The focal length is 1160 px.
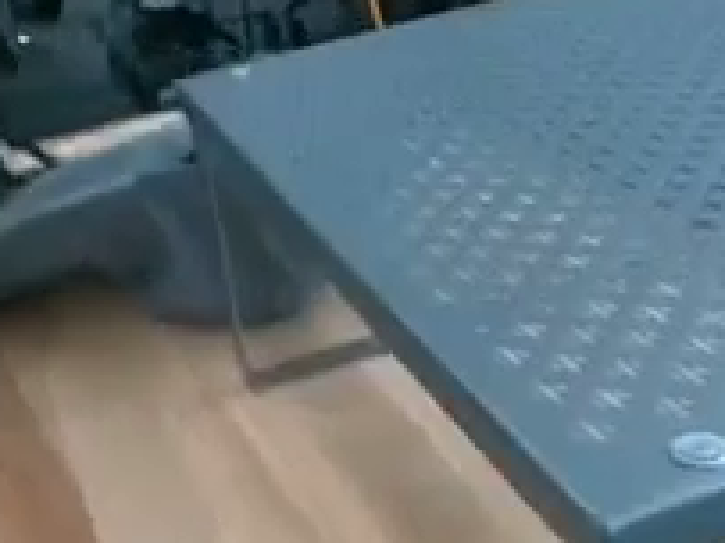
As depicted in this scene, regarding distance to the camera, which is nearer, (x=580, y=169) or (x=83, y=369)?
(x=580, y=169)

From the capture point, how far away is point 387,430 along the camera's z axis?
0.463 m

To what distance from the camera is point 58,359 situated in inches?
21.79

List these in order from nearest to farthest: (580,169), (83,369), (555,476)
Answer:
(555,476) < (580,169) < (83,369)

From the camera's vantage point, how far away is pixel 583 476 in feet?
0.634

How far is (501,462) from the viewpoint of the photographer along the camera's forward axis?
21.7 centimetres

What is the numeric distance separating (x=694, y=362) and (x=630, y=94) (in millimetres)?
157

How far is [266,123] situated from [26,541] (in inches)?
7.17

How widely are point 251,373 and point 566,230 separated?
0.857 feet

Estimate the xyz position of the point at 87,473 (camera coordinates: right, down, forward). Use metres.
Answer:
(-0.113, 0.083, 0.459)

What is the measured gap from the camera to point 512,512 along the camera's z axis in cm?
40.6

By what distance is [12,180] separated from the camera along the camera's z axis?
0.728 meters

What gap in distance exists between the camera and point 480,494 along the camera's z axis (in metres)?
0.417

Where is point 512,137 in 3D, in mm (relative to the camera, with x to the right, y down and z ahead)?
(42, -37, 342)

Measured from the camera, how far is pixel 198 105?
41.5 cm

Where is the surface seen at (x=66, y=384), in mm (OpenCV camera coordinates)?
(-140, 53, 531)

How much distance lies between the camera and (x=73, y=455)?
1.556 feet

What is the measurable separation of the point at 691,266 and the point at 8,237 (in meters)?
0.375

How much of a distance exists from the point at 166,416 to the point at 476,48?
7.84 inches

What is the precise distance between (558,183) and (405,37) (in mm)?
166

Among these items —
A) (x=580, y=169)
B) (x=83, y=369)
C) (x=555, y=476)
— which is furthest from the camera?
(x=83, y=369)

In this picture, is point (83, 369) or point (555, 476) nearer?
point (555, 476)
